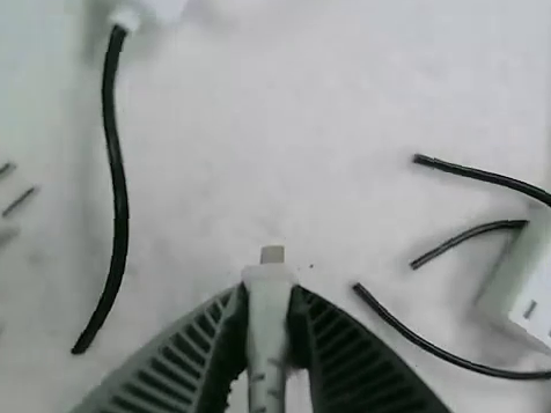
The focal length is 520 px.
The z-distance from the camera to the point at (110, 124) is 0.19 metres.
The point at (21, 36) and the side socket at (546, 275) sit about 0.22 metres from each other.
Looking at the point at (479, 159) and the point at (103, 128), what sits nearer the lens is the point at (103, 128).
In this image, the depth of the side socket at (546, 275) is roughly 0.19 metres.
